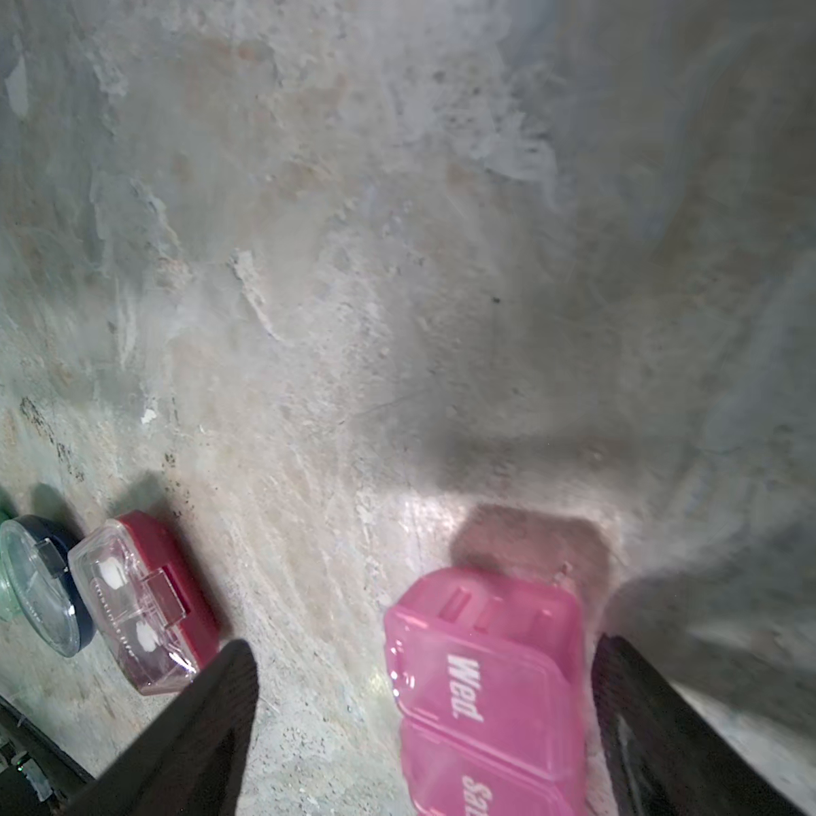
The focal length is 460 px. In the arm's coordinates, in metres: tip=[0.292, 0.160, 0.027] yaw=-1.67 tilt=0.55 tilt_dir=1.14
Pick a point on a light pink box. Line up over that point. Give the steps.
Light pink box: at (485, 677)
Where the gripper would land: (421, 654)
Offset right in the image: about 0.015 m
Offset up in the image: about 0.001 m
Image right, in the arm's axes = (cos(yaw), sin(yaw)) = (cos(-1.67), sin(-1.67)) = (-0.099, -0.995)
Image up, in the arm's axes = (-sin(yaw), cos(yaw)) = (0.995, -0.099)
Move = offset right * image right + offset up * image up = 0.015 * (-0.099, -0.995) + 0.001 * (0.995, -0.099) = (0.000, -0.015) m
New position = tip + move = (0.292, 0.160) + (0.000, -0.015) = (0.292, 0.145) m
Distance to move = sqrt(0.000^2 + (-0.015)^2) = 0.015 m
Lined up to begin with (within 0.02 m)? 0.015 < 0.02, so yes
